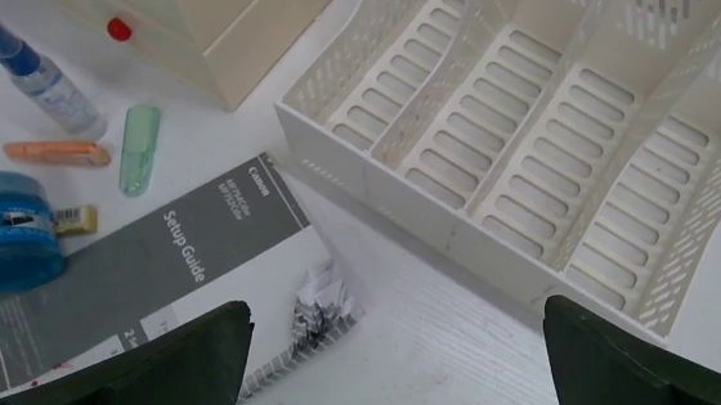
[request] Pick whichever of the orange pen at (x=61, y=153) and the blue canister at (x=32, y=260) is closer to the fingertips.
[reply] The blue canister
[request] How far left or right should I steer the arm to line up with the cream drawer box at (x=255, y=40)?
[reply] 13.1 centimeters to the left
[request] Tell me how much farther the gripper must advance to line up with the cream drawer box at (x=255, y=40).
[reply] 33.8 centimeters
